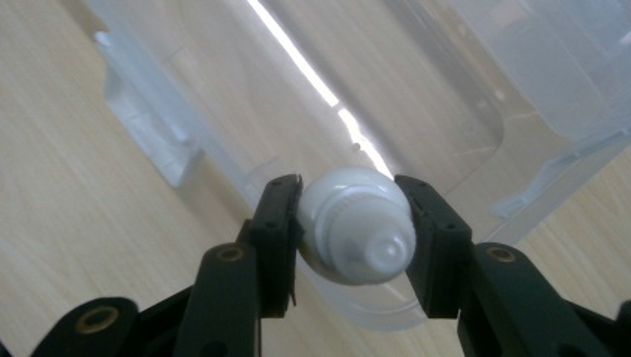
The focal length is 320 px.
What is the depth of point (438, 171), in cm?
25.3
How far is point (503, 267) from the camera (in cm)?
6.5
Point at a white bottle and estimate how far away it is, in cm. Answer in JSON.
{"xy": [357, 244], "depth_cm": 7.1}
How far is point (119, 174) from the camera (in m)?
0.238
